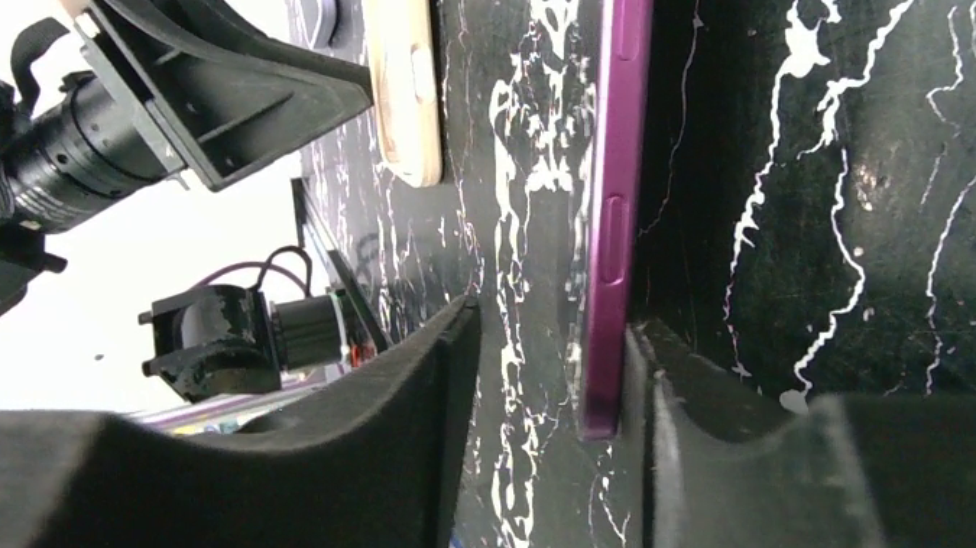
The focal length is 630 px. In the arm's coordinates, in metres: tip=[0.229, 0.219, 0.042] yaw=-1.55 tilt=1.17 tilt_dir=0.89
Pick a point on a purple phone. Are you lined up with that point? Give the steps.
Purple phone: pixel (605, 369)
Where the gripper would land if lowered straight down: (647, 288)
Gap right in the picture ≈ 0.022 m, ignoring height (the point only appears left of the landing spot because of the viewpoint)
Gap up in the picture ≈ -0.007 m
Picture right, in the arm's axes = (cos(yaw), sin(yaw)) = (cos(-1.55), sin(-1.55)) = (0.021, -1.000)
Picture up, in the arm's axes = (-sin(yaw), cos(yaw)) = (1.000, 0.021)
Move = gap right × picture right + gap up × picture up = 0.022 × (0.021, -1.000) + (-0.007) × (1.000, 0.021) = (-0.007, -0.022) m
Target = tip + move = (0.229, 0.219) + (-0.007, -0.022) = (0.222, 0.197) m
Distance to move = √((-0.007)² + (-0.022)²) = 0.023 m
Lined up (within 0.02 m)? 0.023 ≥ 0.02, so no
